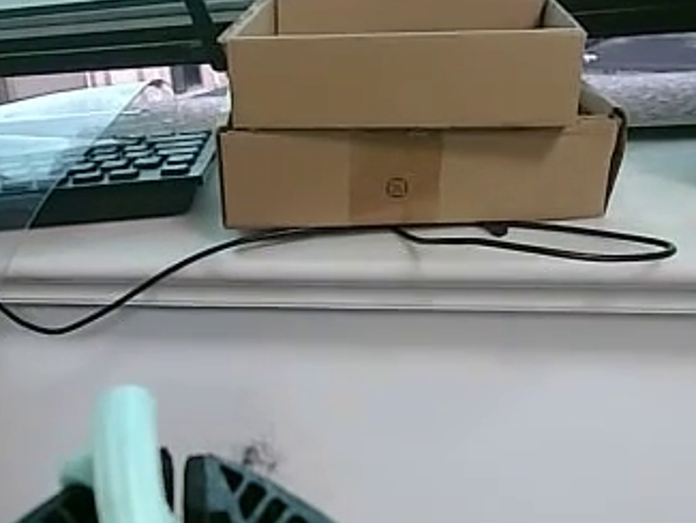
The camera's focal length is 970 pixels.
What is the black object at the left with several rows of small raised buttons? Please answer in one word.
Keyboard
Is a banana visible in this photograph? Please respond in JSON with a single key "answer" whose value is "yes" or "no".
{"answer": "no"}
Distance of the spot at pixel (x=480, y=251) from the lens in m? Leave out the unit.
0.456
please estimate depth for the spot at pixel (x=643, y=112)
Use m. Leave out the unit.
0.593
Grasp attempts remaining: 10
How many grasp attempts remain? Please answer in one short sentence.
There are 10 grasp attempts remaining.
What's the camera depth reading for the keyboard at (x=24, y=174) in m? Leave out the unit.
0.530
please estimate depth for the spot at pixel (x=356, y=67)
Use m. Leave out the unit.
0.422
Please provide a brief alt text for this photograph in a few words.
Stacked cardboard boxes on a white ledge
